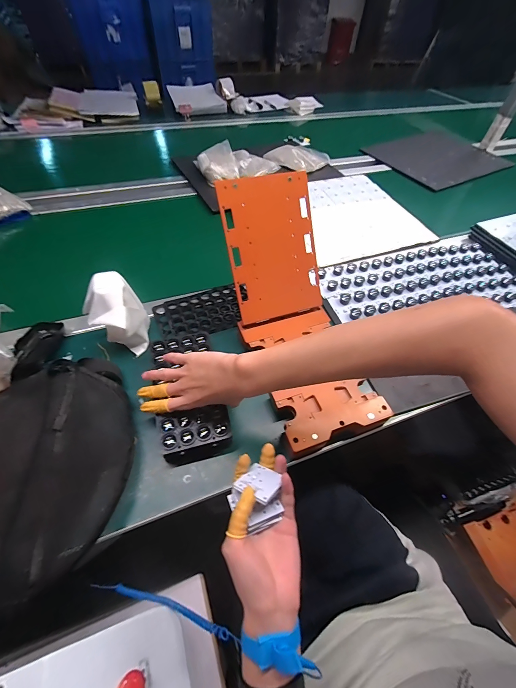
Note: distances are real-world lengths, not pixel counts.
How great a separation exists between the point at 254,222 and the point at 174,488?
42.1 centimetres

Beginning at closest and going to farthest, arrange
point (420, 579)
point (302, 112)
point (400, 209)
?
1. point (420, 579)
2. point (400, 209)
3. point (302, 112)

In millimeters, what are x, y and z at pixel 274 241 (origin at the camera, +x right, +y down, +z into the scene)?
(29, -177, 521)

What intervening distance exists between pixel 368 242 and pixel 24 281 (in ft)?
3.016

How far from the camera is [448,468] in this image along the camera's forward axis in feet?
3.067

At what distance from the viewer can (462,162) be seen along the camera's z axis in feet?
3.839

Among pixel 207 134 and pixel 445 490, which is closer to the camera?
pixel 445 490

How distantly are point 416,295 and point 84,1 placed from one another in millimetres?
2492

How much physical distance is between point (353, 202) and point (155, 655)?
101.7 cm

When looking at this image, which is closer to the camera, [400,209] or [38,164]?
[400,209]

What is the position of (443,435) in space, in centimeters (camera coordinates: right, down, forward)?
(57.0, 28.1, 92.9)

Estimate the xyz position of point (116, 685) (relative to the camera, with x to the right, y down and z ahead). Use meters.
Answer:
(-0.161, 0.389, 0.343)

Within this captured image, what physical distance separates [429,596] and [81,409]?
59.4 cm

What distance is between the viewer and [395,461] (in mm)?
889

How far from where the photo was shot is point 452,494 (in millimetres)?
926

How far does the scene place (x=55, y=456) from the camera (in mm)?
395

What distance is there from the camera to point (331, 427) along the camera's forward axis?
44.3 centimetres

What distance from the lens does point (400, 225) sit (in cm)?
83.3

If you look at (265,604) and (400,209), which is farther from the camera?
(400,209)

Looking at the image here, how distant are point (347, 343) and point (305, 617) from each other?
1.363 feet

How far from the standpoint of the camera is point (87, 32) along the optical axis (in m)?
1.799

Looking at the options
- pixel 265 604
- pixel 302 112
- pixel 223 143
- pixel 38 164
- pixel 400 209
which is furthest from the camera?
pixel 302 112

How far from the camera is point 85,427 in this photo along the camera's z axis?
42.4 cm
